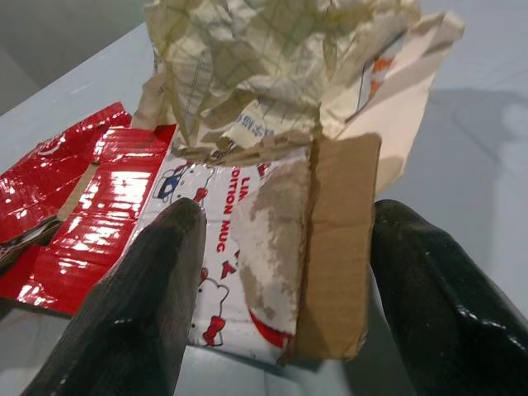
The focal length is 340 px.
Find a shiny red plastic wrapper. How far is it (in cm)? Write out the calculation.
Pixel: (52, 276)
Edge pixels: (34, 305), (152, 132)
Size in the image = √((152 - 34)² + (305 - 132)²) = 209 px
Physical size ≈ 10.6 cm
Depth = focal length × physical size / size in the image = 340 × 10.6 / 209 = 17.2 cm
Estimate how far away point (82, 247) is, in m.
0.16
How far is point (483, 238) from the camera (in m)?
0.12
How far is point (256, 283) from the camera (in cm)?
11.8
